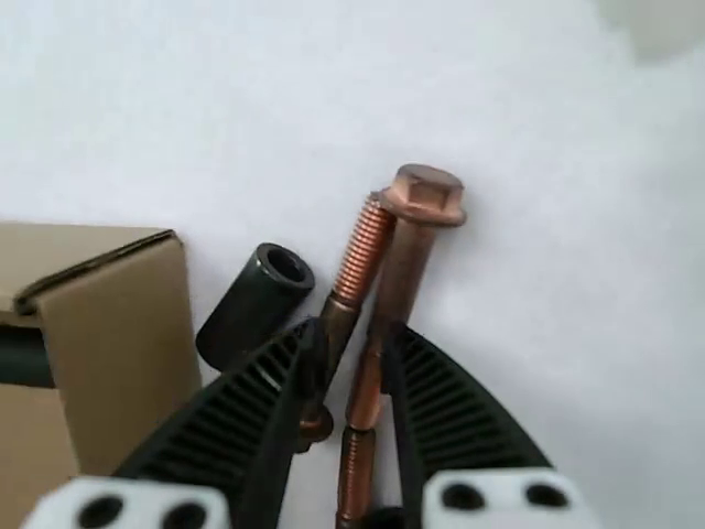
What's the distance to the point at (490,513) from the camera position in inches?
2.8 in
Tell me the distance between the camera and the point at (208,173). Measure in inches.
5.5 in
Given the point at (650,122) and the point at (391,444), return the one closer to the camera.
The point at (650,122)
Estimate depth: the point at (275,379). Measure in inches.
4.3 in
